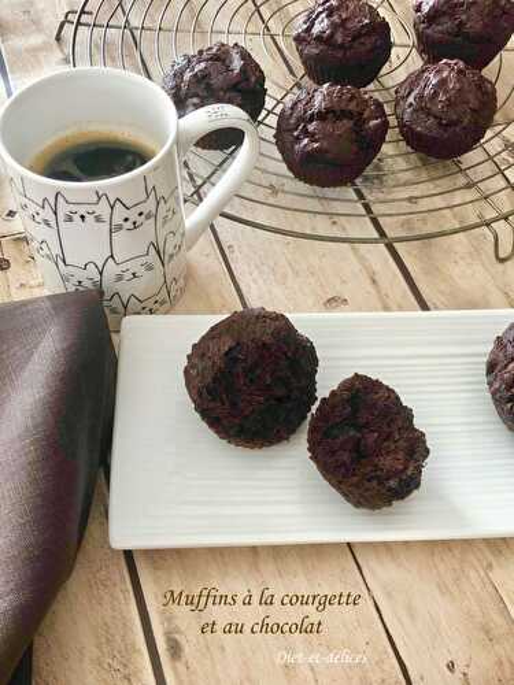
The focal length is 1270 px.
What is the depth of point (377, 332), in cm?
59.0
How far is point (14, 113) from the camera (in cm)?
56.1
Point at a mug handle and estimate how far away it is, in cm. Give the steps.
Pixel: (232, 174)
Opposite edges: (189, 248), (226, 104)
Size in the image = √((226 − 189)² + (248 − 104)²) = 149 px
True size ≈ 7.0 cm
Depth = focal length × true size ÷ size in the image = 1270 × 7.0 ÷ 149 = 59.7 cm
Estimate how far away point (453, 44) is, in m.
0.703
